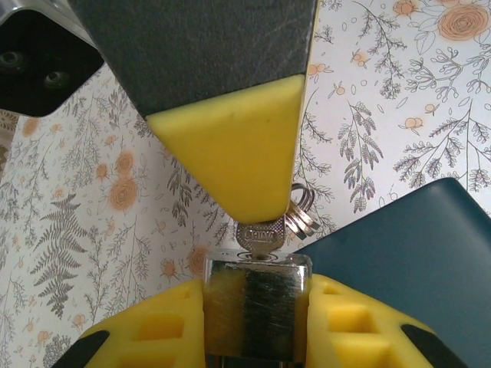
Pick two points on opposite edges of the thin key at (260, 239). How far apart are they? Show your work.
Physical size ≈ 1.4 cm
Edges: (237, 243), (284, 235)
Size in the image = √((284 - 237)² + (243 - 235)²) = 48 px
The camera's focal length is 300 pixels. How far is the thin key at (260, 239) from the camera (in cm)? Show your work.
Distance = focal length · physical size / size in the image = 300 · 1.4 / 48 = 8.8 cm
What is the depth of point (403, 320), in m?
0.06
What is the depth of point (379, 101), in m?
0.28
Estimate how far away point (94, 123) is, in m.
0.43
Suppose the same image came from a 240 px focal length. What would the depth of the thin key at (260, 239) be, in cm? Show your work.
Distance = focal length · physical size / size in the image = 240 · 1.4 / 48 = 7.0 cm
